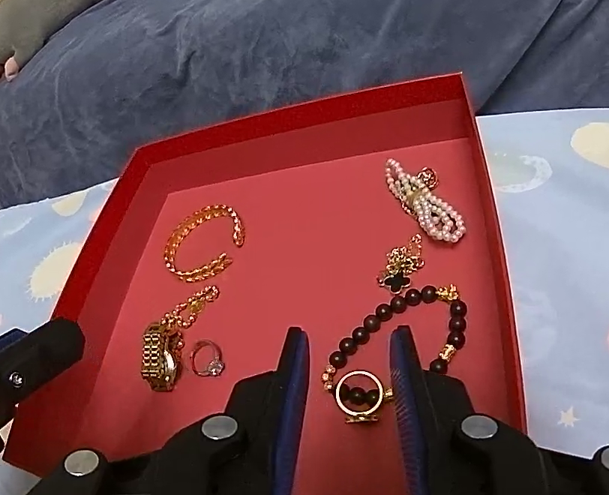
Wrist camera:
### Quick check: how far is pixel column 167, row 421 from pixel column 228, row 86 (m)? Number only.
0.643

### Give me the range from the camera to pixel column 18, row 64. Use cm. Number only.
90.5

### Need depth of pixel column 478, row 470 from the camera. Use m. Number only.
0.071

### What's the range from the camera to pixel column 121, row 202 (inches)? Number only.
12.0

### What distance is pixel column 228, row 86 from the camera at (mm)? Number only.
752

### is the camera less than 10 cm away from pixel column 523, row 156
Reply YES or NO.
NO

